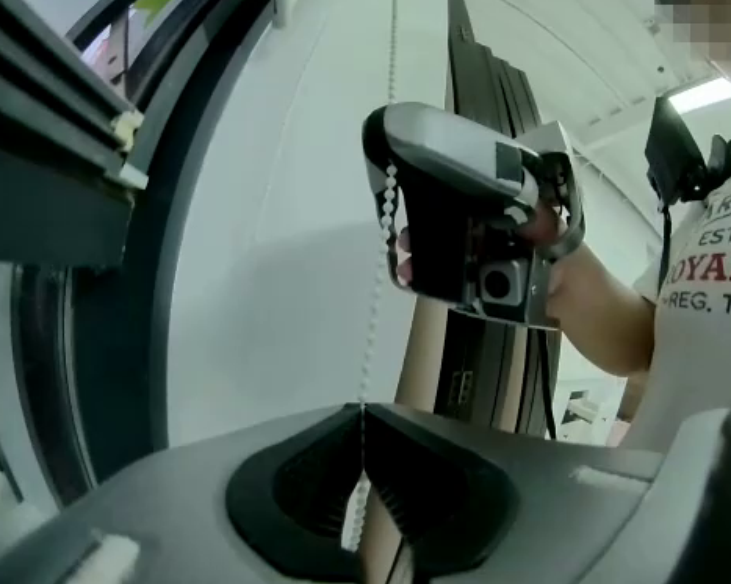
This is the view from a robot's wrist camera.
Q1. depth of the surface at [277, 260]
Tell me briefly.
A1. The camera is separated from the surface at [277, 260] by 0.211m.

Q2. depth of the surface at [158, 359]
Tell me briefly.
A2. The camera is separated from the surface at [158, 359] by 0.176m.

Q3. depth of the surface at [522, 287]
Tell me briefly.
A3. The camera is separated from the surface at [522, 287] by 0.133m.

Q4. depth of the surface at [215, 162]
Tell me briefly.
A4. The camera is separated from the surface at [215, 162] by 0.193m.

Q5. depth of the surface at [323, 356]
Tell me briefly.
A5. The camera is separated from the surface at [323, 356] by 0.223m.

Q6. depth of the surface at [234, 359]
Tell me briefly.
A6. The camera is separated from the surface at [234, 359] by 0.205m.

